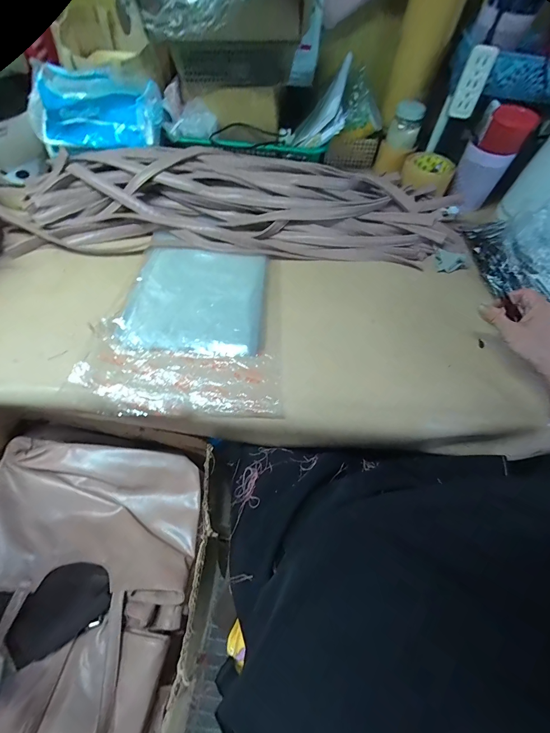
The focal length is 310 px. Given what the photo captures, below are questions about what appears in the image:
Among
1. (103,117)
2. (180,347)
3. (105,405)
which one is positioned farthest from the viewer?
(103,117)

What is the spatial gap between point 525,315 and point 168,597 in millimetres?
683

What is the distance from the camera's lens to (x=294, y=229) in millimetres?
598

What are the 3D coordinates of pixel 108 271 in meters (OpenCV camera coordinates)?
(-0.296, -0.170, 0.559)

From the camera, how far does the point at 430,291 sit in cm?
56.7

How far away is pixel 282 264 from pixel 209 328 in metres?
0.199

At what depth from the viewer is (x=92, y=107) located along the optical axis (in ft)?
1.939

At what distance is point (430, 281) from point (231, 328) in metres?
0.379

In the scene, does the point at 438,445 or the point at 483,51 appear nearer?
the point at 438,445

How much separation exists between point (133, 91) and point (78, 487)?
0.764 meters

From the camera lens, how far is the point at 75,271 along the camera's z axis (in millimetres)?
560

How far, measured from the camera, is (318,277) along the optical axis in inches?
22.87

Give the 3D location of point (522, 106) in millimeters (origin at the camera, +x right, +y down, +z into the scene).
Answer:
(494, -520, 629)

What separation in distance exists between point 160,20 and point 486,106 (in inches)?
22.88

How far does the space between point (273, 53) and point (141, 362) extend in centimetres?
62.2

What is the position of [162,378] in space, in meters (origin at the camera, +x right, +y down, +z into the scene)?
(-0.155, 0.017, 0.433)

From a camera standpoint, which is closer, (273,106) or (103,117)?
(103,117)

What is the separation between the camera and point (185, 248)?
56.9 centimetres

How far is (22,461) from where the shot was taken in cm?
58.4

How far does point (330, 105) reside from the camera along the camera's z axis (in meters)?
0.630

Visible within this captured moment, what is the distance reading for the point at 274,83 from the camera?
0.632 m

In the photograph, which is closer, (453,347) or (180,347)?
(180,347)

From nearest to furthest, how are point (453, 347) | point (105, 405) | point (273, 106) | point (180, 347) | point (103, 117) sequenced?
point (105, 405)
point (180, 347)
point (453, 347)
point (103, 117)
point (273, 106)
